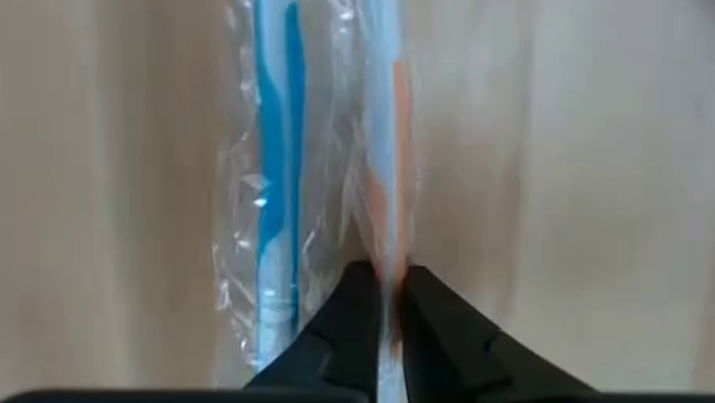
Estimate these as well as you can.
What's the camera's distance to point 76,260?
Looks like 10.9 cm.
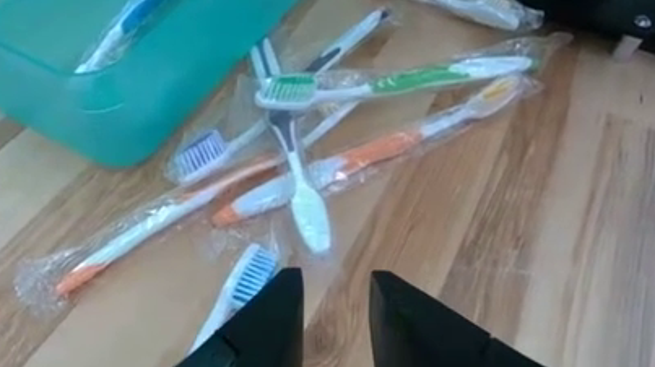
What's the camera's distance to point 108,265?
Looks like 21.9 cm.
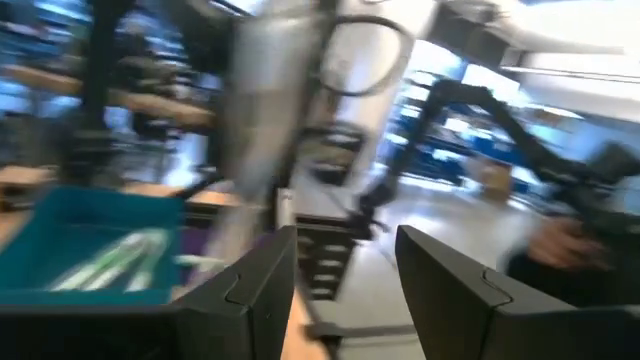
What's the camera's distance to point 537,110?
Looks like 465.5 cm.
